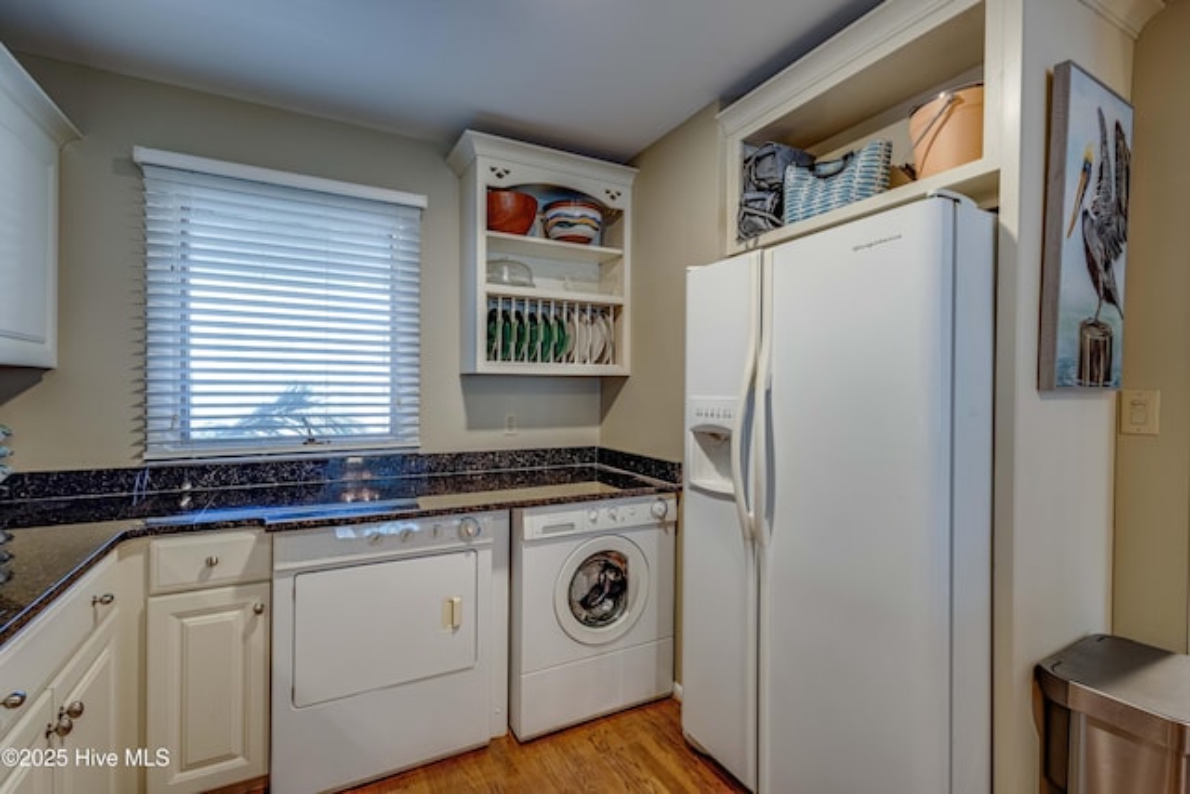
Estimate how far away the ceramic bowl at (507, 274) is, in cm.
272.7
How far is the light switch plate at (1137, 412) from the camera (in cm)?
162.3
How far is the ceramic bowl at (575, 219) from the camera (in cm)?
271.7
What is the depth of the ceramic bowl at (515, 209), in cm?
258.0
